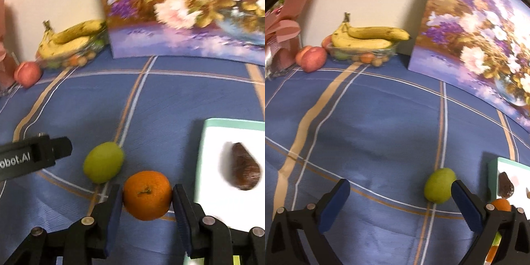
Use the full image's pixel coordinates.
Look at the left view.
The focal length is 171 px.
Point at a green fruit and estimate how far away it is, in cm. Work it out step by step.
Pixel: (103, 162)
Endpoints: (88, 178), (120, 146)
Size in the image = √((120 - 88)² + (178 - 146)²) = 45 px
Real size ≈ 4.9 cm
Depth = focal length · real size / size in the image = 171 · 4.9 / 45 = 18.6 cm
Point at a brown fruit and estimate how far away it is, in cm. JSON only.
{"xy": [244, 167], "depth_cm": 14.3}
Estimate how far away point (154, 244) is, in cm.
14.7
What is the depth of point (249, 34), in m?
0.228
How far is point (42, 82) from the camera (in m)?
0.374
